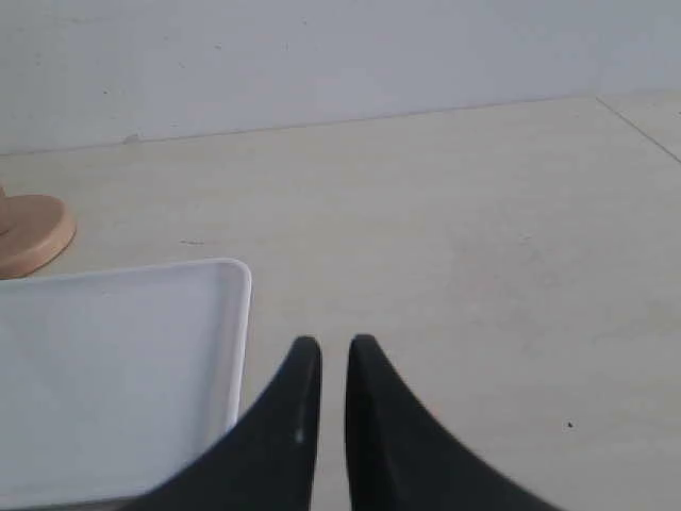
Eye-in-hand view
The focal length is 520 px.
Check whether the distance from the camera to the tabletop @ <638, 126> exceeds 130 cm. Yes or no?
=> no
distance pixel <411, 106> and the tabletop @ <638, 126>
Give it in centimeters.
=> Looks like 25.8 cm.
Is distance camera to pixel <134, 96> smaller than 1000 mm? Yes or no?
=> yes
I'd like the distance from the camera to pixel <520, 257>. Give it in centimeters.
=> Roughly 42.2 cm from the viewpoint.
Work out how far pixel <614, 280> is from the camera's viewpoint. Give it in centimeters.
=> The depth is 39.0 cm.
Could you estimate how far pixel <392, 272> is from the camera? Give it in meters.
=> Looks like 0.419 m.
